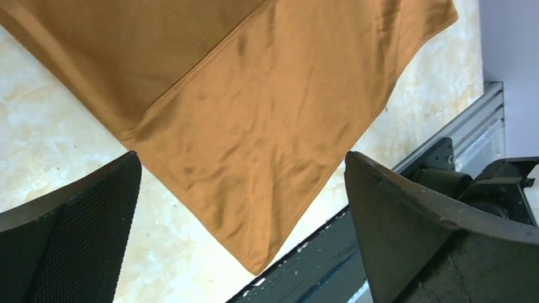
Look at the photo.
Prompt: Check the distance from my fingertips to the cloth at column 230, row 33. Give it in inches. Leave out the unit.
Response: 7.2

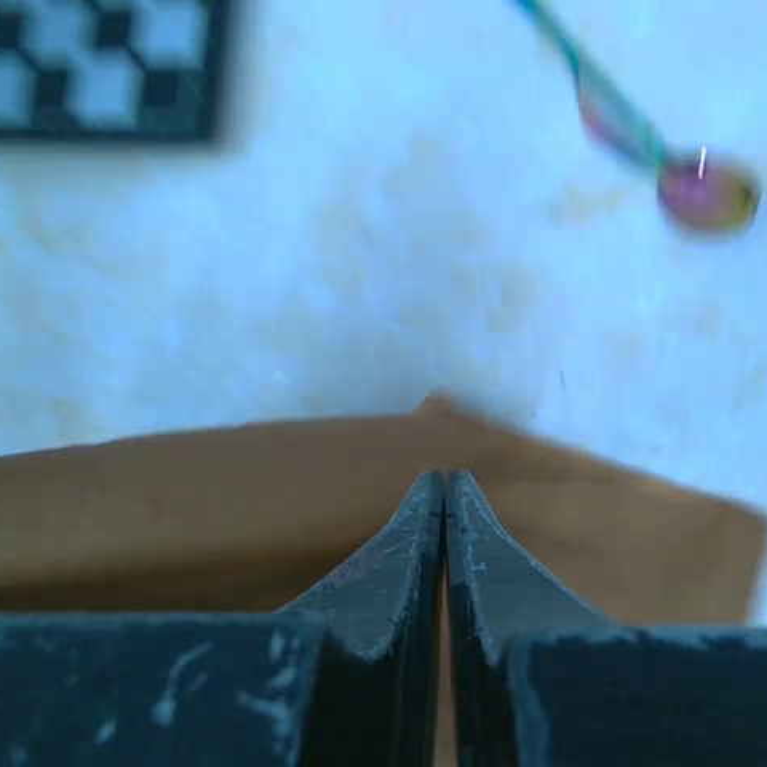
Prompt: Check the distance from my fingertips to the black-and-white chessboard at column 83, row 71. Give it in inches. Leave out the unit.
Response: 14.9

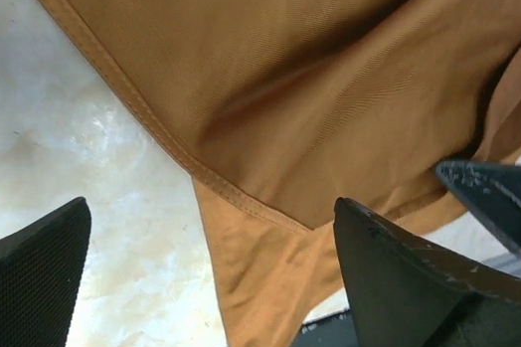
Prompt: Check the distance from my fingertips to the cloth at column 329, row 49. Give it in inches. Leave out the unit.
Response: 4.7

